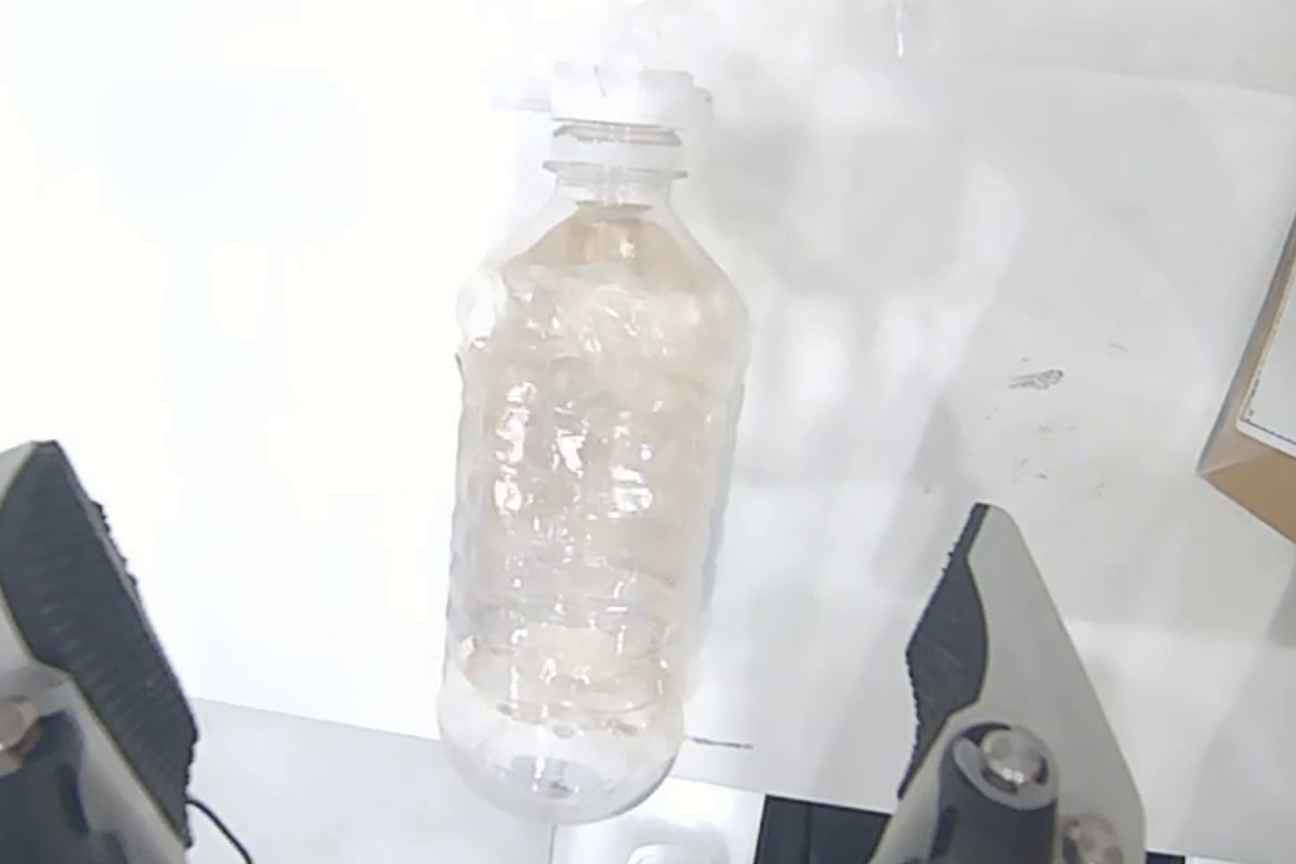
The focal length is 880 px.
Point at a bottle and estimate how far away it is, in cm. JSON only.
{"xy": [606, 343], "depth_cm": 18.1}
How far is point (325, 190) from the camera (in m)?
0.23
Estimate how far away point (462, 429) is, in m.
0.20
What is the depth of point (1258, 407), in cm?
21.5
